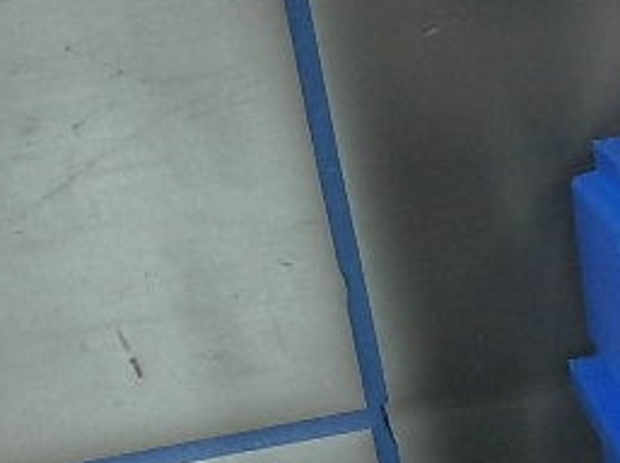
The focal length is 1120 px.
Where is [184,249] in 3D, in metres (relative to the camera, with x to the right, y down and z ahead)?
(-0.054, 0.008, 0.479)

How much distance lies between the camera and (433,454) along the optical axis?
506mm

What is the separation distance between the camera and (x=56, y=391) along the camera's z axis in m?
0.500

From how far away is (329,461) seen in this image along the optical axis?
50.8 cm

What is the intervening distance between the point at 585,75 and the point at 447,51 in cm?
5.7

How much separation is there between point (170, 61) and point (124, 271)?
9.4 cm

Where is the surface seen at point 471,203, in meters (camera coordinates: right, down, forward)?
(0.068, -0.012, 0.471)

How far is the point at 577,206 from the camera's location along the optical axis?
0.461 m

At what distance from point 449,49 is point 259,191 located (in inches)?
3.90

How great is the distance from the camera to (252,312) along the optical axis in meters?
0.487

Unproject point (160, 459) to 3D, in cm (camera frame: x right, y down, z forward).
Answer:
(-6.7, 10.2, 50.8)

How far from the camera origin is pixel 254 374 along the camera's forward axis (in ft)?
1.626

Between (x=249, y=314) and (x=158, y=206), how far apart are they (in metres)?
0.062

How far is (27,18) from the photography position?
45.0cm

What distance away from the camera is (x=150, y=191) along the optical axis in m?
0.471

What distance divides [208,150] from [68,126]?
0.194 feet

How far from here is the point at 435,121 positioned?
1.512 feet
